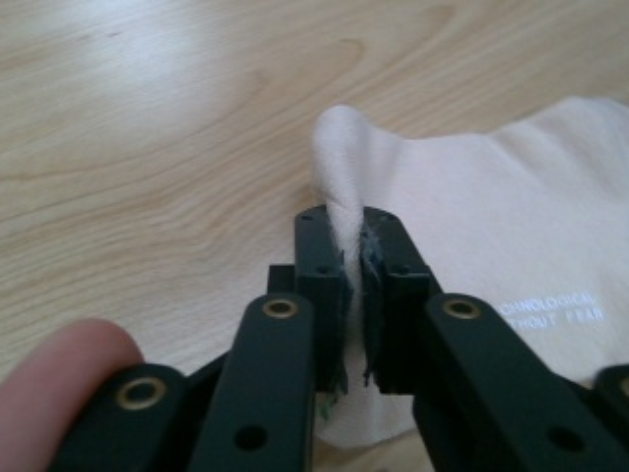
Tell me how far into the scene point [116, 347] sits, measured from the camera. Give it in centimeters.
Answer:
6.3
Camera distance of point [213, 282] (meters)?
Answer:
0.111
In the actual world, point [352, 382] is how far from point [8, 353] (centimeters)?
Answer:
8.0
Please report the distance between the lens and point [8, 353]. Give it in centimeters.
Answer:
9.6
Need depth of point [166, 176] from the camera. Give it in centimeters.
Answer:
12.4
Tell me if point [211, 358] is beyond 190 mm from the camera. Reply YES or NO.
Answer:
NO
